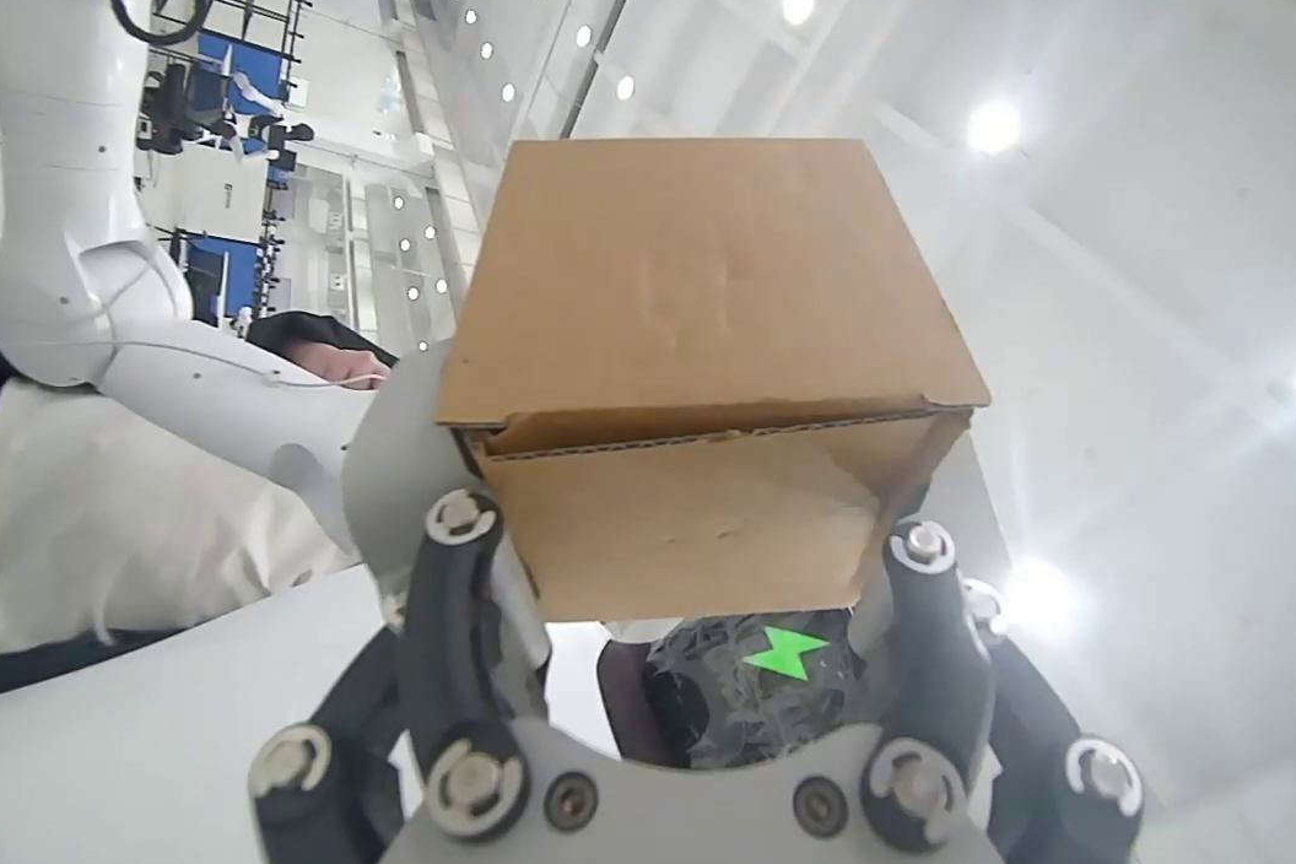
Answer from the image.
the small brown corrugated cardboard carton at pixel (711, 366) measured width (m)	0.080
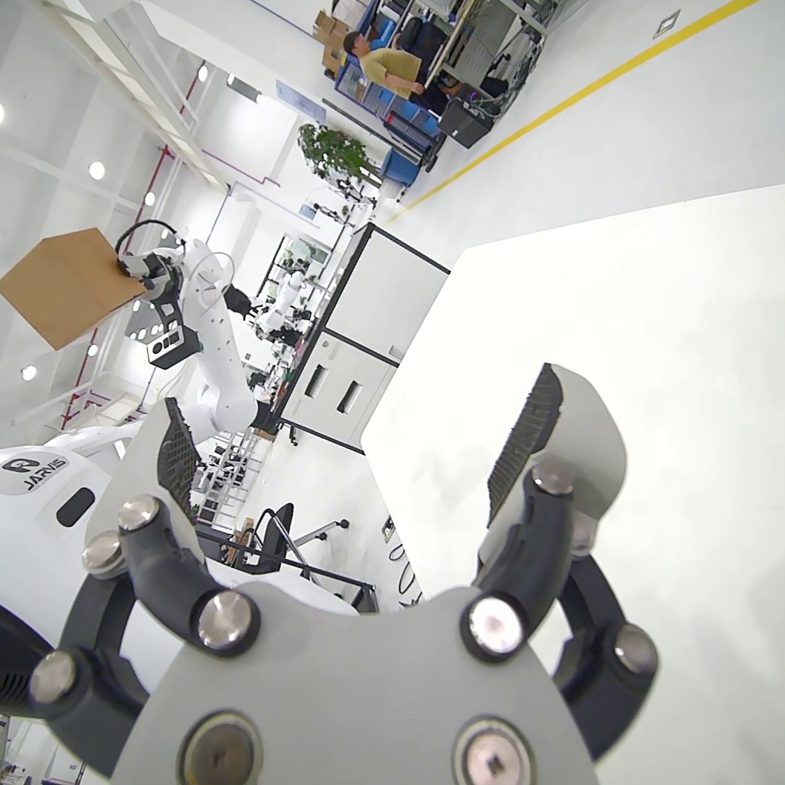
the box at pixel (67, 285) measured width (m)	0.110
